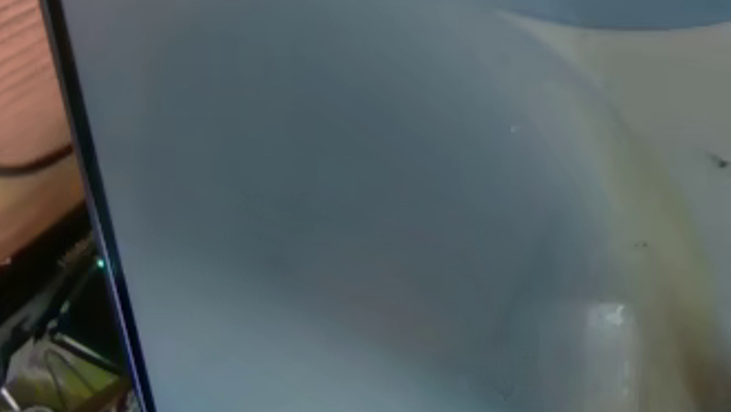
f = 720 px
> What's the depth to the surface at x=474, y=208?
0.07 meters or so.
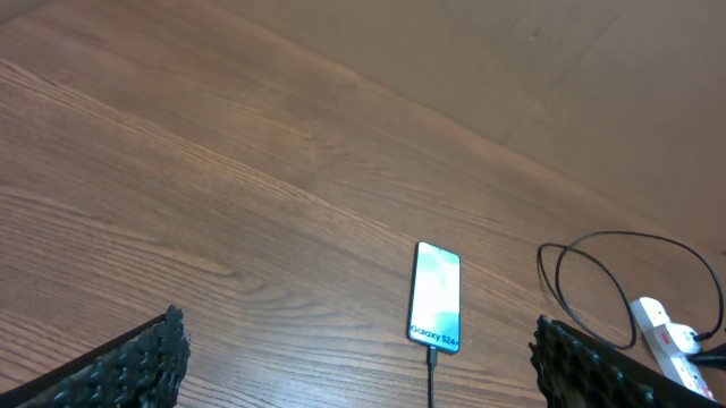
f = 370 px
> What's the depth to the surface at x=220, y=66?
0.65 meters or so.
